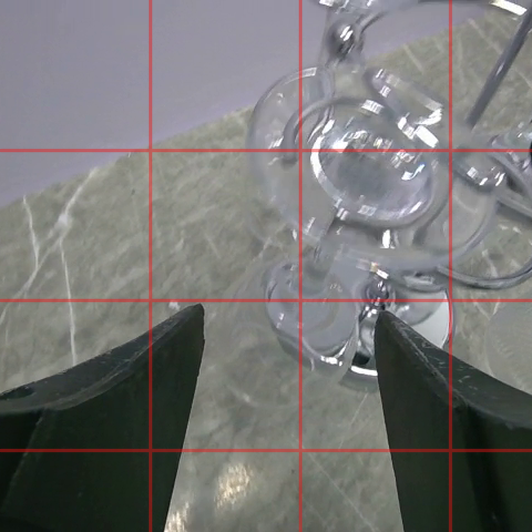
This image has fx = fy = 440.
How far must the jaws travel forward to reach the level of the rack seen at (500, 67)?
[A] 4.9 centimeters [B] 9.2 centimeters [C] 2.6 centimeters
[B]
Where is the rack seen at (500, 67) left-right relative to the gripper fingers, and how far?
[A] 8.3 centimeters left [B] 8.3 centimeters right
[B]
